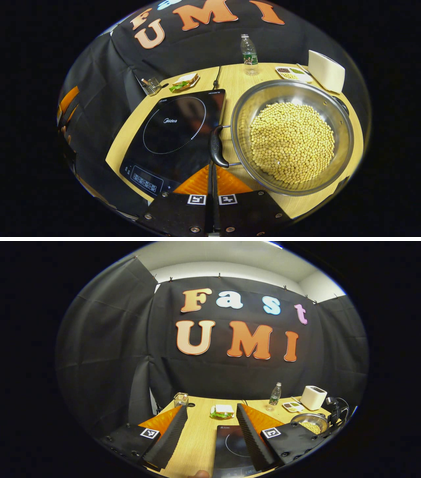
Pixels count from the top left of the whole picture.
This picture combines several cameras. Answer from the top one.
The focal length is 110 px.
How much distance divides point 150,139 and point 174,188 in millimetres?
153

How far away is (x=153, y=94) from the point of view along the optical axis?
525 millimetres

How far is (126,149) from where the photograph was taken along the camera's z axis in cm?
28.5

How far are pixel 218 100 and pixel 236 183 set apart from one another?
0.720ft

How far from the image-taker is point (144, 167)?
0.181m

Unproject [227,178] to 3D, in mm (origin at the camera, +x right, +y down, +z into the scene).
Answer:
(18, 74, 102)

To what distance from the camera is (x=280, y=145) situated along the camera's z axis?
0.171m

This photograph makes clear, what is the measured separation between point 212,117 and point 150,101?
43.8 centimetres

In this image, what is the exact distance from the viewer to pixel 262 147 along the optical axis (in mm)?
183

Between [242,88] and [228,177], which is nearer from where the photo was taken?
[228,177]

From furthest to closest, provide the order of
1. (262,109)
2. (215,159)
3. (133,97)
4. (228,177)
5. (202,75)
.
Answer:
1. (133,97)
2. (202,75)
3. (262,109)
4. (215,159)
5. (228,177)

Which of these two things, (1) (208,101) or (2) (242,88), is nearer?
(1) (208,101)

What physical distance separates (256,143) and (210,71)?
1.760ft

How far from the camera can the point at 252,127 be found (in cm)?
21.6

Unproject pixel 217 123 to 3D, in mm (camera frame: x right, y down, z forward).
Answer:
(13, 7, 214)

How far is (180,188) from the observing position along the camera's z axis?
0.080 meters

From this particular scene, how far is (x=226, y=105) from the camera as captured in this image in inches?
12.43
